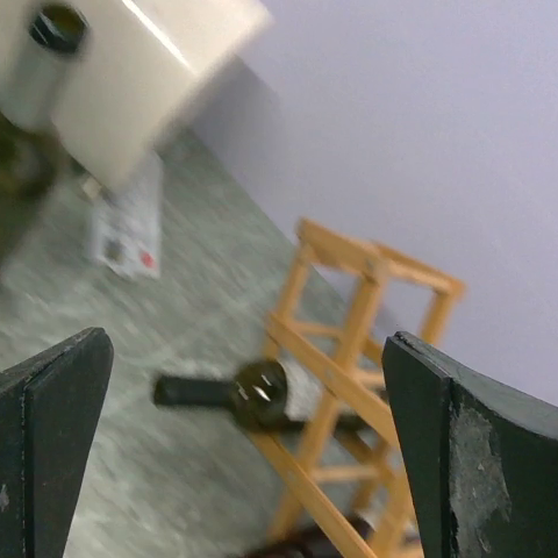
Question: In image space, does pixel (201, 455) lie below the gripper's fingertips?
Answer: Yes.

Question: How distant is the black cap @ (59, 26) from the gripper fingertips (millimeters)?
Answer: Approximately 194 millimeters.

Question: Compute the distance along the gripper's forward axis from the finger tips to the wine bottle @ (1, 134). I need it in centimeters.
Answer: Looks like 16.5 centimeters.

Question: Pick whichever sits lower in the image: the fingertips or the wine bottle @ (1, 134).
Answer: In the image, the fingertips appear lower than the wine bottle @ (1, 134).

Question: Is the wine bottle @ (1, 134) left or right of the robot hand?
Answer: Looks like left.

